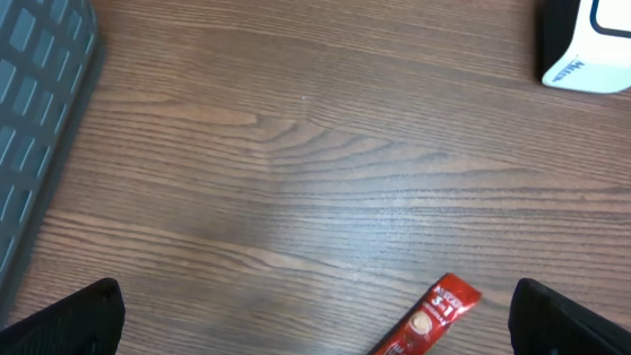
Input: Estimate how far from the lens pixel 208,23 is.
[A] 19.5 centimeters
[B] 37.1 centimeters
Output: [B]
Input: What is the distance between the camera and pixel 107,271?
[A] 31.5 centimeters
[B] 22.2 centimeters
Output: [A]
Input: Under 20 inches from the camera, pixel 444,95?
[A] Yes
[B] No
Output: [A]
